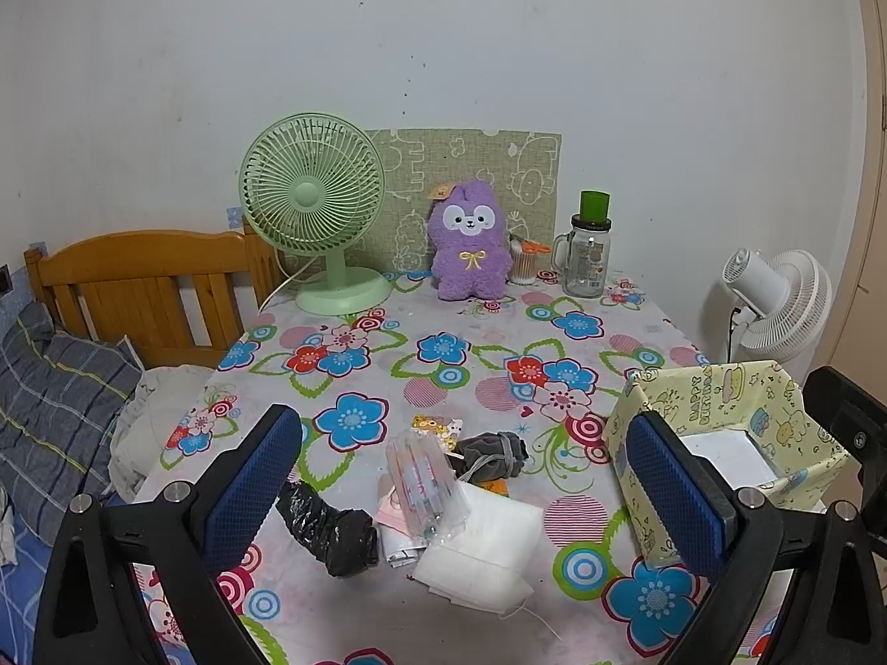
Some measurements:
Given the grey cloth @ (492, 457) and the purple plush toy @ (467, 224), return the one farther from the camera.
purple plush toy
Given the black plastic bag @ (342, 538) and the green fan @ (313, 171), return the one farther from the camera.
green fan
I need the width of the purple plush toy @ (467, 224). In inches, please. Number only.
5.1
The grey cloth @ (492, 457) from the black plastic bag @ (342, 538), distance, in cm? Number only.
14.7
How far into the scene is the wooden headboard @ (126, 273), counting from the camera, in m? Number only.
0.722
